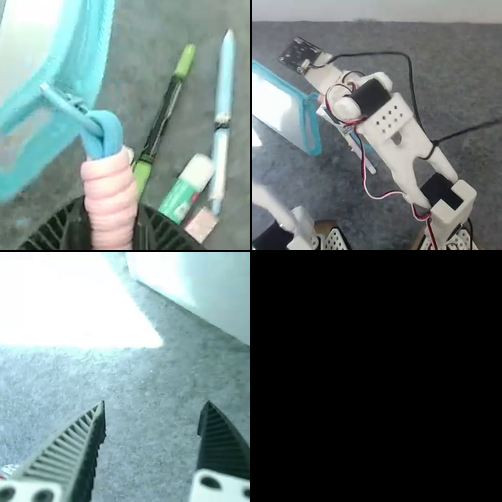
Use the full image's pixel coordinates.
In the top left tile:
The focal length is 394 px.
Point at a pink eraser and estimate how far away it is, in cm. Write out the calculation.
Pixel: (200, 224)
Edges: (194, 216), (210, 232)
Size in the image = √((210 - 194)² + (232 - 216)²) = 23 px
Physical size ≈ 1.7 cm
Depth = focal length · physical size / size in the image = 394 · 1.7 / 23 = 29.1 cm
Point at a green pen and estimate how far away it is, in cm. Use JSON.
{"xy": [164, 119], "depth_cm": 30.4}
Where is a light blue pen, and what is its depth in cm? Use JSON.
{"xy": [224, 115], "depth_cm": 31.1}
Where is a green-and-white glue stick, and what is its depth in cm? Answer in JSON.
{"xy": [182, 190], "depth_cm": 29.0}
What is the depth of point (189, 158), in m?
0.306
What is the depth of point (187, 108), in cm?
31.3
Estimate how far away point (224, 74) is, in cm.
31.6
